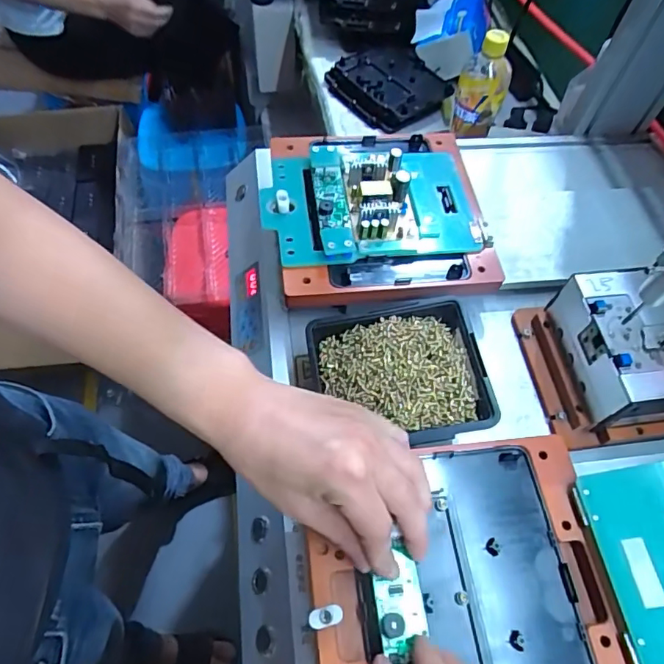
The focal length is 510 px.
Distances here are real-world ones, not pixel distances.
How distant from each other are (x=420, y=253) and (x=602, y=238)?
219 millimetres

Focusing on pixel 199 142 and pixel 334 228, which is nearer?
pixel 334 228

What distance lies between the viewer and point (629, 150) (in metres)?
0.635

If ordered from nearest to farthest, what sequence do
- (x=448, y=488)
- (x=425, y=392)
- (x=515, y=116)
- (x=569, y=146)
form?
(x=448, y=488) < (x=425, y=392) < (x=569, y=146) < (x=515, y=116)

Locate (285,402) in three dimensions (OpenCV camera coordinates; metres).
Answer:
(-0.029, 0.044, 0.318)

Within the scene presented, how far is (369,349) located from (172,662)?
3.245 ft

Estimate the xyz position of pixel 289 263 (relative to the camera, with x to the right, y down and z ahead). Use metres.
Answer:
(-0.038, -0.061, 0.455)

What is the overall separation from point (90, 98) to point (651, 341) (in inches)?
57.73

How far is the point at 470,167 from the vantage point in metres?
0.608

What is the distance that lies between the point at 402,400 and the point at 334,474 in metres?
0.135

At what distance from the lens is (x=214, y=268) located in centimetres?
109.9

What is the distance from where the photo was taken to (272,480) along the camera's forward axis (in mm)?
298

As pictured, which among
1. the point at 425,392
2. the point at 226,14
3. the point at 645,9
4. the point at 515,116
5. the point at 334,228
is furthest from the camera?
the point at 226,14

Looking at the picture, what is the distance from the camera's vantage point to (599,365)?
1.375 ft

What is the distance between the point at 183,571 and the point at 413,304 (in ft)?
3.486

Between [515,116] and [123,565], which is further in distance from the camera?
[123,565]

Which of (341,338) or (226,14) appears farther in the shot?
(226,14)

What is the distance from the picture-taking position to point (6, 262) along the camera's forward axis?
0.286 metres

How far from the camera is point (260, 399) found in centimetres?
31.4

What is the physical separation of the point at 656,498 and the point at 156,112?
134.7 centimetres

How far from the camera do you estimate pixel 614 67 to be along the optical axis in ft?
1.914

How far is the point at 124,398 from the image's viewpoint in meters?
1.373

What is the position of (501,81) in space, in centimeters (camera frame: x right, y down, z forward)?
(21.8, -32.3, 65.9)
